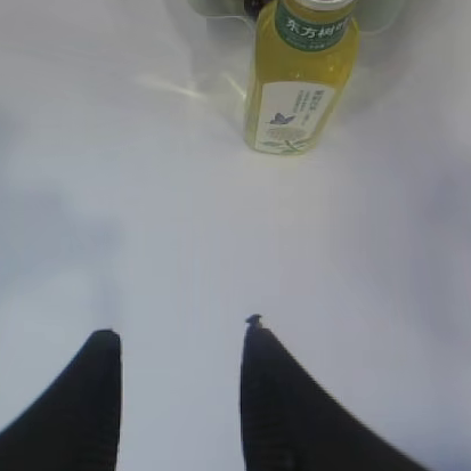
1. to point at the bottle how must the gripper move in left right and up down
right 71 millimetres, up 58 millimetres
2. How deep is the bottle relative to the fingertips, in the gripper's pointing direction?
223 millimetres
